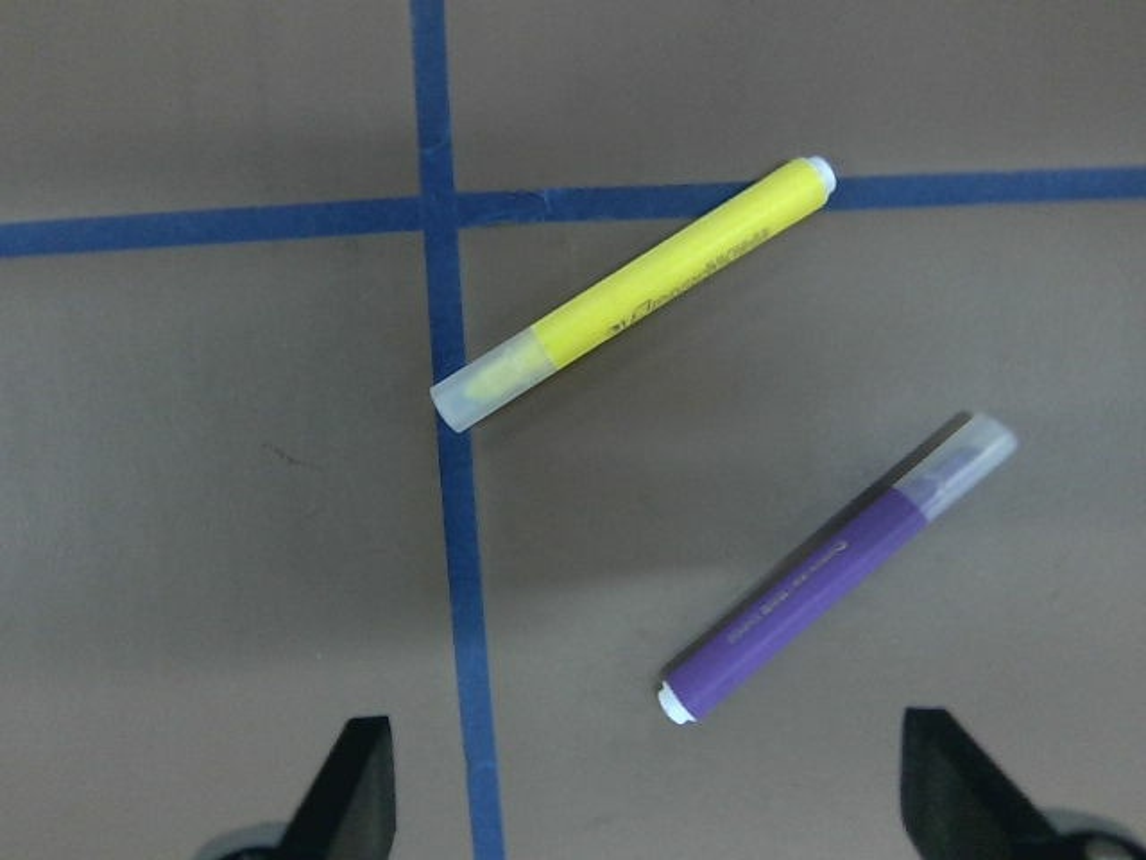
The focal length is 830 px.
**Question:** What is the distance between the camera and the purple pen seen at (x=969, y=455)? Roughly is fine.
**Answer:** 10 in

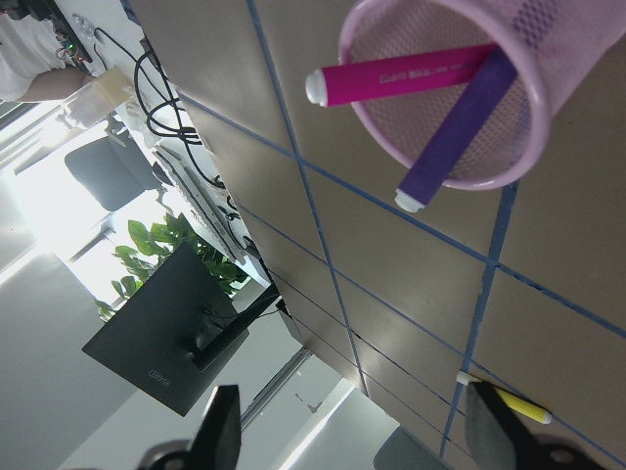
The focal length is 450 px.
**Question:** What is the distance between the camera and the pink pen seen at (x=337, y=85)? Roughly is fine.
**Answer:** 7 in

